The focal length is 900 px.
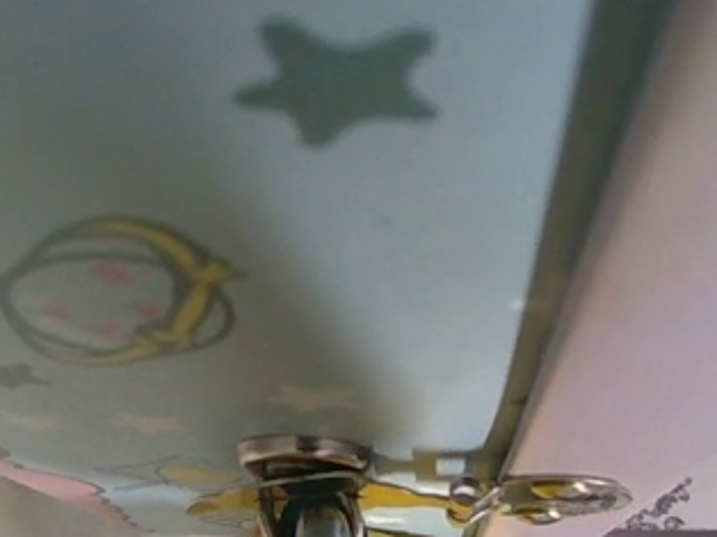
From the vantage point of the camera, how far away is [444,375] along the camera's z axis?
0.226 feet

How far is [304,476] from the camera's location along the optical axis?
82 millimetres

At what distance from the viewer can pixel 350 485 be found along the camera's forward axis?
0.084 m

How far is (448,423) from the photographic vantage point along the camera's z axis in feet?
0.255

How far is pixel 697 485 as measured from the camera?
688 millimetres

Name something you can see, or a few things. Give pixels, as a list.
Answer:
- small metal ring [565,499]
- pastel-blue tin box [119,49]
